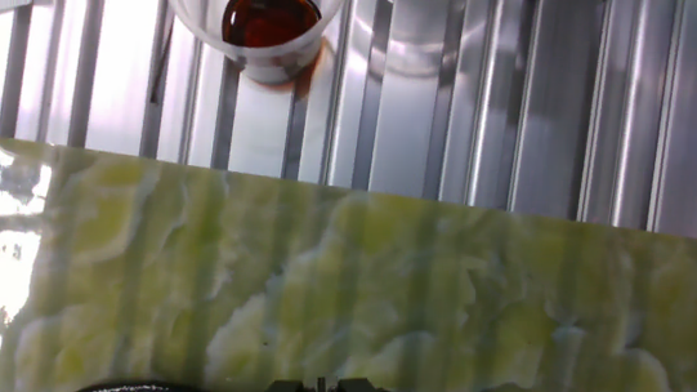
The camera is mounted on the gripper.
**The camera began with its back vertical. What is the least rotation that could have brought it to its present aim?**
~85°

